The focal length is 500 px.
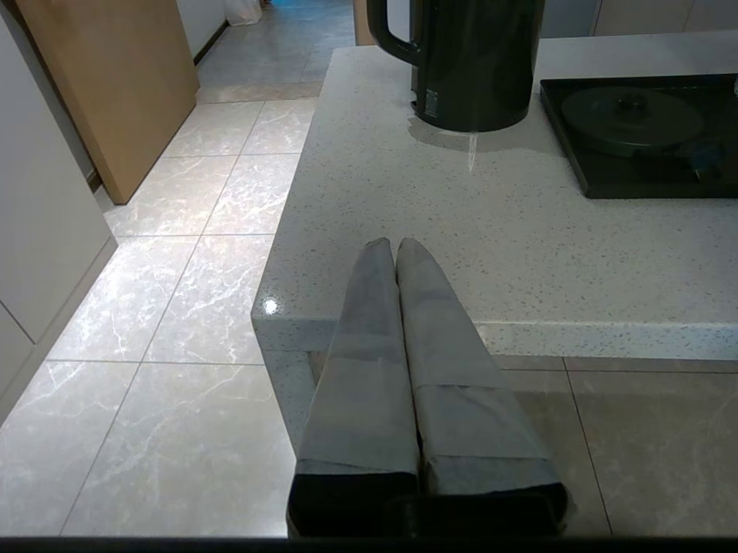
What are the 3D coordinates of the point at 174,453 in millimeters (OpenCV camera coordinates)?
(-491, 446, 1223)

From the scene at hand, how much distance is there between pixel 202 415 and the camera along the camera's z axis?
130.1cm

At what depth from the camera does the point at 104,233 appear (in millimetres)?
1808

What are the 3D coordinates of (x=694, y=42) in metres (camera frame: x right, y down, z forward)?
(0.478, -0.345, 0.756)

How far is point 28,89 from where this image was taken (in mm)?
1414

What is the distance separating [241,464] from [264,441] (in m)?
0.08

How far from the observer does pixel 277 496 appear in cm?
113.4

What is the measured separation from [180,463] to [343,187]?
98.8cm

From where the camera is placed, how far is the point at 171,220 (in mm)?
2010

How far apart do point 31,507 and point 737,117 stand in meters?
1.53

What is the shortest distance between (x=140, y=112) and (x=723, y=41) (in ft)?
7.39

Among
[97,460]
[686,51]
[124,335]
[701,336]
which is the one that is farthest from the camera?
[124,335]

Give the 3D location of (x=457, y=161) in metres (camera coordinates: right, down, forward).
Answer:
(0.094, -0.124, 0.546)

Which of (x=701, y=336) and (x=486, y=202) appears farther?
(x=486, y=202)

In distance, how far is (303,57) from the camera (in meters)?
3.49

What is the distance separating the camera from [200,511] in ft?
3.67

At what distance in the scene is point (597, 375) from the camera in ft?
4.34

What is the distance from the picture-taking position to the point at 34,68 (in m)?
1.70

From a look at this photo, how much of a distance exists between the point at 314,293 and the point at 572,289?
0.20 m

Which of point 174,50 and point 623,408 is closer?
point 623,408

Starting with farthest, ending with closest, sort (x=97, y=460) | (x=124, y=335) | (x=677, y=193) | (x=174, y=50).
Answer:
(x=174, y=50)
(x=124, y=335)
(x=97, y=460)
(x=677, y=193)

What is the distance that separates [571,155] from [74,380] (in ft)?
4.75

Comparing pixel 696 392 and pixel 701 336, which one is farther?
pixel 696 392
